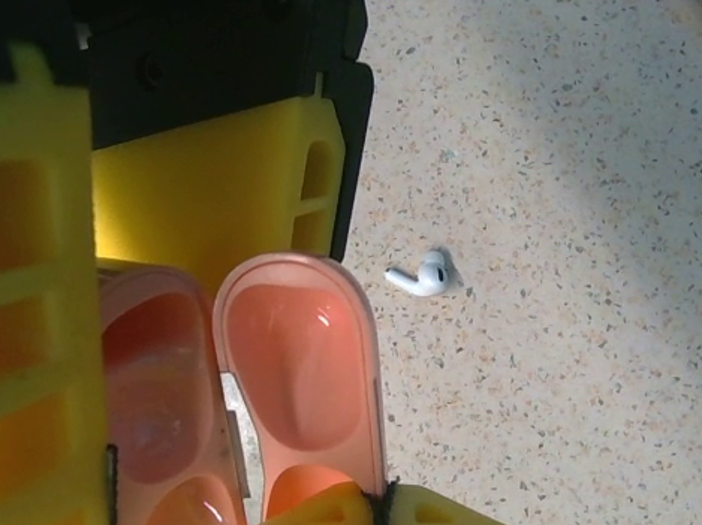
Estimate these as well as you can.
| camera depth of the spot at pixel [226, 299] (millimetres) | 80 |
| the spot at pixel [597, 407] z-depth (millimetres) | 271 |
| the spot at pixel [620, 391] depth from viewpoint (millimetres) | 270 |
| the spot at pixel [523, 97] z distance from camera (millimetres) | 307 |
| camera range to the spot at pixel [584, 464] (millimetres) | 267 |
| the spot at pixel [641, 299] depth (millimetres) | 276 |
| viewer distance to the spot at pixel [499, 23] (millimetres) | 318 |
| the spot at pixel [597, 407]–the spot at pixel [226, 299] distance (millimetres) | 242 |
